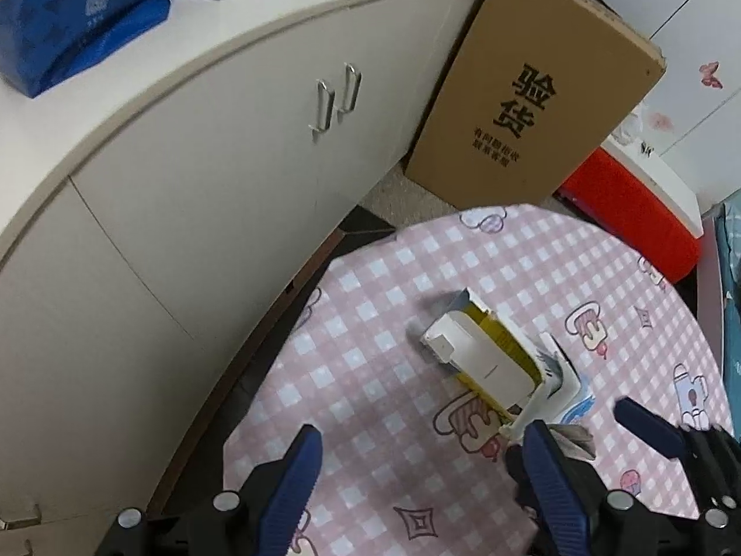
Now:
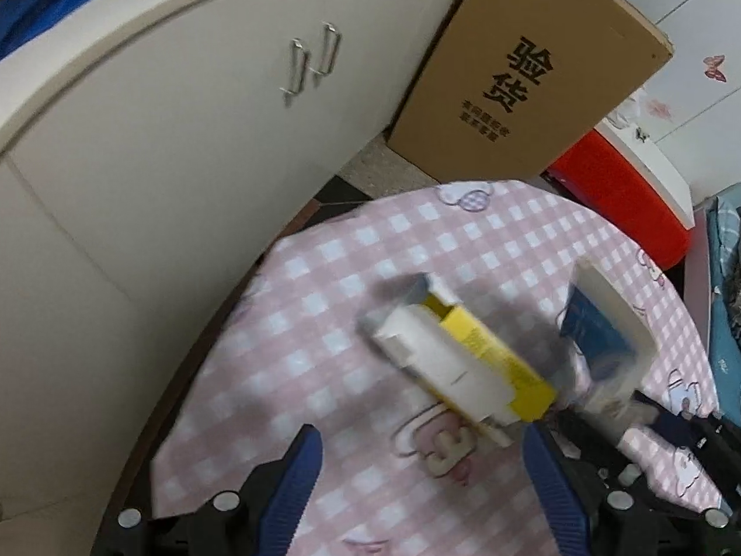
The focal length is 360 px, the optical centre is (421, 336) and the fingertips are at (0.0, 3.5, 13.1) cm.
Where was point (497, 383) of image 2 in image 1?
[521, 376]
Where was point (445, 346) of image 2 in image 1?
[481, 344]
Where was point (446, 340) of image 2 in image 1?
[481, 339]
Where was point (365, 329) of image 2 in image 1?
[409, 330]
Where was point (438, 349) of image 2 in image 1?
[475, 347]
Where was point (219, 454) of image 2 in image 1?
[286, 435]
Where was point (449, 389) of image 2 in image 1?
[482, 381]
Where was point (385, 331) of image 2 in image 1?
[431, 332]
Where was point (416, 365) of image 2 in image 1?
[455, 360]
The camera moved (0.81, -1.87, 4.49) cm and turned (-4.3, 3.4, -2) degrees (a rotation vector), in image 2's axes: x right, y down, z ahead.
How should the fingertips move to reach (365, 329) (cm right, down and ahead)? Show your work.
Match in image 1: (409, 330)
Lens distortion: small
With the camera's turn undone = (409, 330) rotated by (4.3, -3.4, 2) degrees = (388, 302)
Disparity in y = 302 - 329 = -27 px
Pixels from centre = 302 - 336 = -34 px
Depth = (focal length × move down - pixels from centre × move ahead) / disparity = (360 × (-1.87) - (-34) × 4.49) / (-27) = (-673.2 - (-152.66)) / (-27) = -520.54 / (-27) = 19.3 cm
Right of the camera = (x - centre x) × depth / focal length = (365 - 421) × 19.3 / 360 = -3.0 cm
Down from the camera = (y - centre y) × depth / focal length = (329 - 336) × 19.3 / 360 = -0.4 cm
From the fingertips = (right, down, depth) - fingertips = (-3.0, -0.4, 19.3) - (0.0, 3.5, 13.1) = (-3.0, -3.9, 6.2) cm
Between the fingers? no
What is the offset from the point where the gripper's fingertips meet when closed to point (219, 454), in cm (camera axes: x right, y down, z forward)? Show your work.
Match in image 1: (286, 435)
Lens distortion: too large to triangulate
Estimated depth ≈ 15.6 cm
Right of the camera ≈ -10.3 cm
Down from the camera ≈ 6.0 cm
From the fingertips = (right, down, depth) - fingertips = (-10.3, 6.0, 15.6) - (0.0, 3.5, 13.1) = (-10.3, 2.5, 2.5) cm
Between the fingers? no
